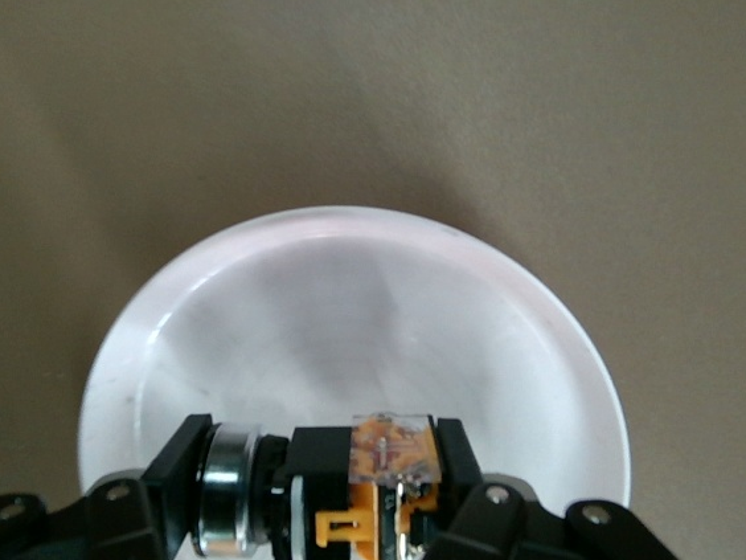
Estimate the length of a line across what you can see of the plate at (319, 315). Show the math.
Physical size ≈ 16.3 cm
Edge pixels: (103, 341), (605, 368)
Size in pixels = √((605 - 103)² + (368 - 341)²) = 503 px
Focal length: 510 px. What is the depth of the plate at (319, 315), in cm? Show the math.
Distance = focal length · physical size / size in pixels = 510 · 16.3 / 503 = 16.5 cm
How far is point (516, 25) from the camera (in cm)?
16.4
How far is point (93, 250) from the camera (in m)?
0.187
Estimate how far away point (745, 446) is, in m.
0.181
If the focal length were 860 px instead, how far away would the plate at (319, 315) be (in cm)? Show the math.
Distance = focal length · physical size / size in pixels = 860 · 16.3 / 503 = 27.9 cm
